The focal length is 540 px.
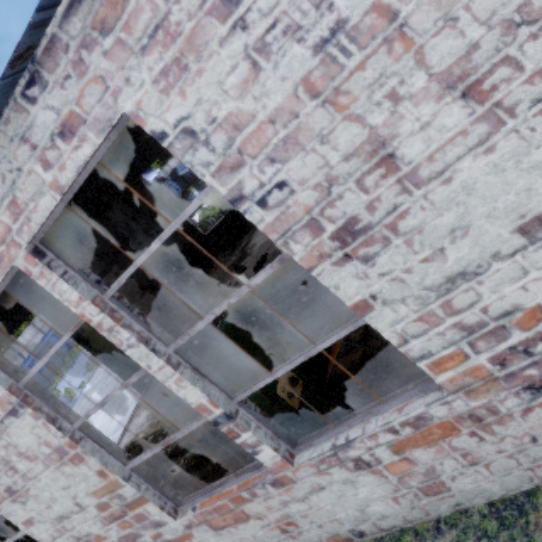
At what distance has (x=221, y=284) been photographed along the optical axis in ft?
55.5

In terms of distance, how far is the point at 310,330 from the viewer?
6.80 m

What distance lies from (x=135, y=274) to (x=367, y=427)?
4.96m

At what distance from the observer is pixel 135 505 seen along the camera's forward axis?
6468 mm

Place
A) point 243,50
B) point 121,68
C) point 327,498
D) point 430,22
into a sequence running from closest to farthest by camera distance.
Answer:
point 430,22 → point 243,50 → point 121,68 → point 327,498

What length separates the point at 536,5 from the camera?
2.78 metres

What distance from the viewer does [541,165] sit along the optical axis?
10.7 feet

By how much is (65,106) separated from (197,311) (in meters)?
5.89

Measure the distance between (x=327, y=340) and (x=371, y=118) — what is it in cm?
193

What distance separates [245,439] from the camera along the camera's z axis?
529cm

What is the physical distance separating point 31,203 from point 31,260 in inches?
24.3

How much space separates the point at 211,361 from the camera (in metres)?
6.21

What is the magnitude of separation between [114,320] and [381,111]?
9.54 feet

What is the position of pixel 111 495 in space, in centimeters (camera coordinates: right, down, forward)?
(-190, 259, 647)

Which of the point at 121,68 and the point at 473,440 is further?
the point at 473,440

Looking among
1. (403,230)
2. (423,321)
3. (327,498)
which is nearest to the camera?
(403,230)

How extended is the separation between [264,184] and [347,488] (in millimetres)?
3148

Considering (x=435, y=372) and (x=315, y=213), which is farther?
(x=435, y=372)

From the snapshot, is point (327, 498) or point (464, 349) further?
point (327, 498)

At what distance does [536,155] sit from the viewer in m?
3.23

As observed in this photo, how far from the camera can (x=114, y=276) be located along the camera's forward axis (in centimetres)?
861

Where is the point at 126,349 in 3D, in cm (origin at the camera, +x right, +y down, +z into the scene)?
(-134, 70, 494)

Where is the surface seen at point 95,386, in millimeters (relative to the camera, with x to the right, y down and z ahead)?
(-7432, 4767, 22641)
